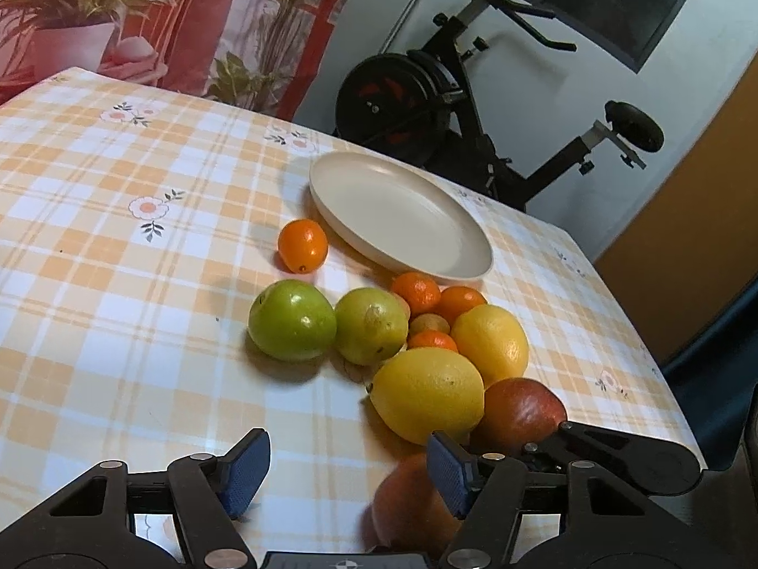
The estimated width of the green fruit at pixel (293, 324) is 0.05 metres.
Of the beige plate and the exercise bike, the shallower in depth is the beige plate.
